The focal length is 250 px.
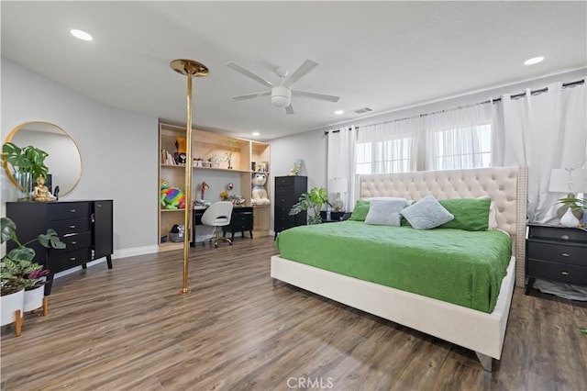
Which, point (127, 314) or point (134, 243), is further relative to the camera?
point (134, 243)

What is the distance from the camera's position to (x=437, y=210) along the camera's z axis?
9.98 feet

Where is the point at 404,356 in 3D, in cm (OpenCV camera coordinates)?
(75, 108, 165)

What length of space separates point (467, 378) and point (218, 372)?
1.47 m

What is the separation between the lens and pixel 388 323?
6.84 ft

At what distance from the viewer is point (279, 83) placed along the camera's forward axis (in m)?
2.68

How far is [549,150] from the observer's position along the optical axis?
113 inches

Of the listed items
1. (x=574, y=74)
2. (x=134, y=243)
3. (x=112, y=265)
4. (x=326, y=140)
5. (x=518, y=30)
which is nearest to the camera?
(x=518, y=30)

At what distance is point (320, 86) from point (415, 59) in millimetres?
1147

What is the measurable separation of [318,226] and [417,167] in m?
2.08

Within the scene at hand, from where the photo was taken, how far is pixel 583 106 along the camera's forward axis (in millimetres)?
2682

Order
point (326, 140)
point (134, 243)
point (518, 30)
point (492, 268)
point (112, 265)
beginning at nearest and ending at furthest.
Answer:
point (492, 268)
point (518, 30)
point (112, 265)
point (134, 243)
point (326, 140)

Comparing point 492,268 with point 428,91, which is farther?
point 428,91

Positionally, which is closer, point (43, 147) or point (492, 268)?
point (492, 268)

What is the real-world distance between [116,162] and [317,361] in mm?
4294

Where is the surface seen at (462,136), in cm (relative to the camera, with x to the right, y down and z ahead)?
(242, -85, 353)

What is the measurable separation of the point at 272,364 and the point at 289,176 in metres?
4.19

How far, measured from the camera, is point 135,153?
169 inches

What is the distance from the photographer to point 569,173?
8.41 ft

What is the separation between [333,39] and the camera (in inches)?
89.1

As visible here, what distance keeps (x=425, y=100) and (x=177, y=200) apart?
4719 millimetres

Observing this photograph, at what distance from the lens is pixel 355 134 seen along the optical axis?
4.71m

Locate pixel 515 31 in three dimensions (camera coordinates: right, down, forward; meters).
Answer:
(1.91, -1.41, 2.13)
